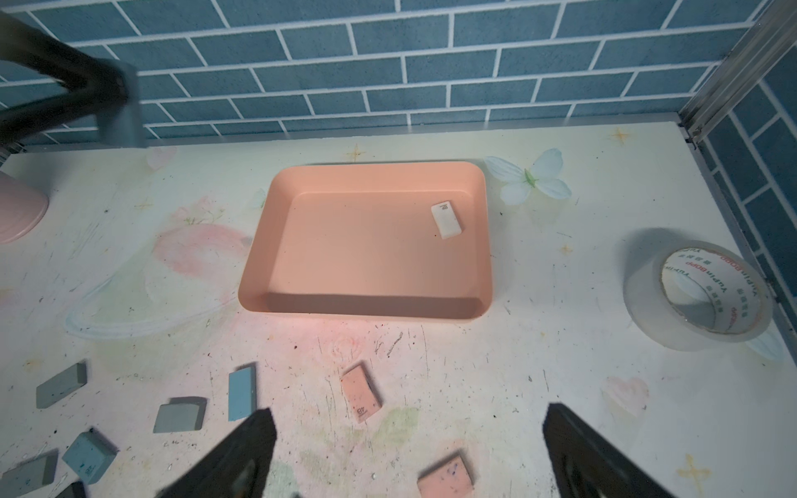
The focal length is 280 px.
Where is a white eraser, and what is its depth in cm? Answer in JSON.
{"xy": [446, 220], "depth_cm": 36.6}
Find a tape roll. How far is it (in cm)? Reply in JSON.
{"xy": [698, 297], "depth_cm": 29.6}
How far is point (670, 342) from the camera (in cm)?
27.4
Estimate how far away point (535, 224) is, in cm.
35.6
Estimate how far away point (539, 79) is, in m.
0.39
